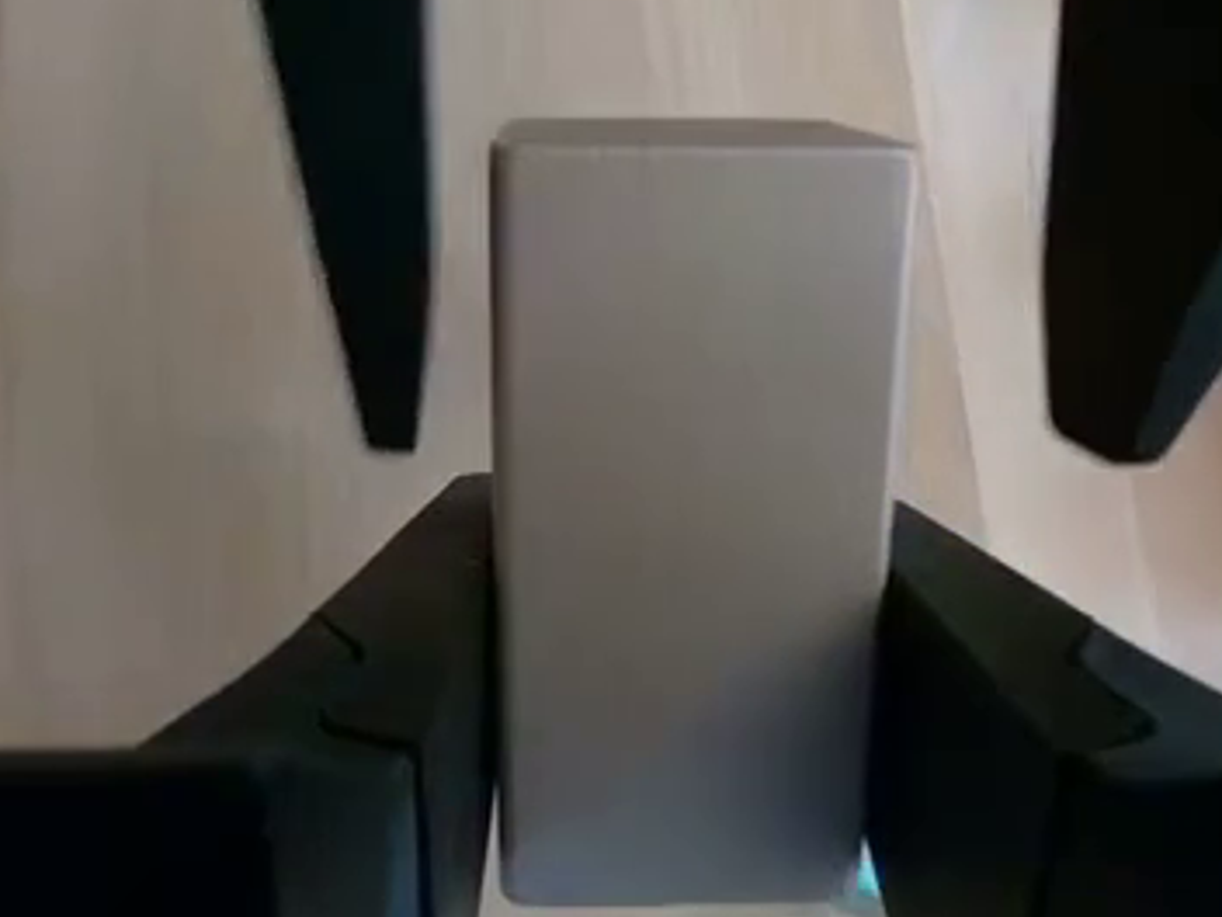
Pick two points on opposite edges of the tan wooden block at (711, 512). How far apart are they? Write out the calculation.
Physical size ≈ 2.9 cm
Edge pixels: (494, 512), (890, 512)
Size in pixels = 890 - 494 = 396 px
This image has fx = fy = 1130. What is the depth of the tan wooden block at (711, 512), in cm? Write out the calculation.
Depth = focal length · physical size / size in pixels = 1130 · 2.9 / 396 = 8.3 cm
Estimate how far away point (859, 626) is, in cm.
8.4
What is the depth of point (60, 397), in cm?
16.2
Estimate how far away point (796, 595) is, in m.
0.08
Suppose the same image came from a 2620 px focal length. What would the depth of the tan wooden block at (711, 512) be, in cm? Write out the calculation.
Depth = focal length · physical size / size in pixels = 2620 · 2.9 / 396 = 19.2 cm
